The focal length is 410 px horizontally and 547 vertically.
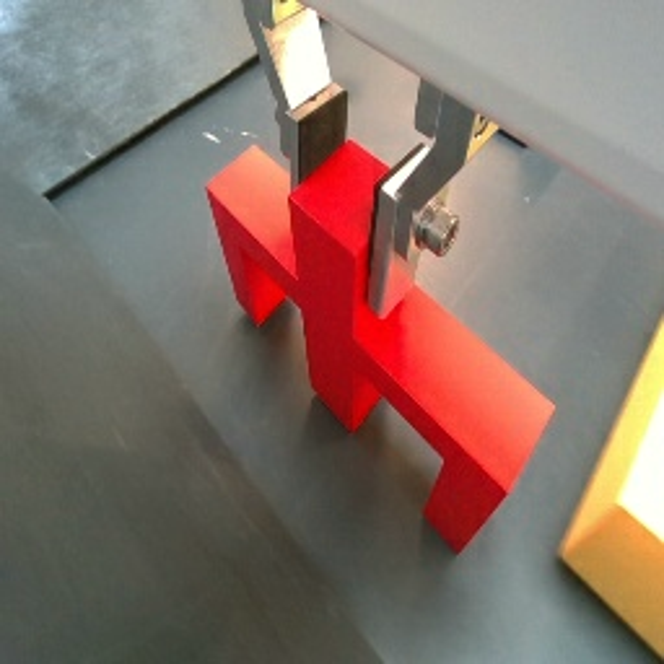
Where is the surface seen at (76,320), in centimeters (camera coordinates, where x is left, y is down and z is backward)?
(12.4, -0.5, -20.1)

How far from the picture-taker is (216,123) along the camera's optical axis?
0.339m

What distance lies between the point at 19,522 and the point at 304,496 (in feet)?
0.369

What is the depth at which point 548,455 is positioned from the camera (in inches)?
7.78

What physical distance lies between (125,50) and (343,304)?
11.52 inches

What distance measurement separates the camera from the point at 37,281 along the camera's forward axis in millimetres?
206

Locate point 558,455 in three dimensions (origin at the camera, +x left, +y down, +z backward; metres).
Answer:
(-0.115, 0.044, -0.198)

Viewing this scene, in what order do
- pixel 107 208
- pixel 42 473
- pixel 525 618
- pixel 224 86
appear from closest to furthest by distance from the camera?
pixel 42 473 < pixel 525 618 < pixel 107 208 < pixel 224 86

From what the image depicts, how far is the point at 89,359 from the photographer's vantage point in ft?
0.603

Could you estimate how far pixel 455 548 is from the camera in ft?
0.582

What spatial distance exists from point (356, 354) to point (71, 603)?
104mm

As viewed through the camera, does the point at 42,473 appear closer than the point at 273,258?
Yes

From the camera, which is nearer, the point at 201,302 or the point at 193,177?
the point at 201,302

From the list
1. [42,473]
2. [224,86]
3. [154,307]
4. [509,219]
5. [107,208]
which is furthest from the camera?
[224,86]

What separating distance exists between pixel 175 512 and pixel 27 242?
16.6 cm

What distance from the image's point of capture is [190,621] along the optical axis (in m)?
0.121

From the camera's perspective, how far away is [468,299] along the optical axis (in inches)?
9.58

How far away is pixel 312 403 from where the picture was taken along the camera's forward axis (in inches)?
8.52

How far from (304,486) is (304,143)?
0.120m

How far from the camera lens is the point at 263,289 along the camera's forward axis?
0.225 m

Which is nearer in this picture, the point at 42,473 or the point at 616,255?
the point at 42,473

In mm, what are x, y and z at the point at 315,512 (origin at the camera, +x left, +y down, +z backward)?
(4, 62, -190)

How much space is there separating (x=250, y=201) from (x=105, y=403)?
0.090m
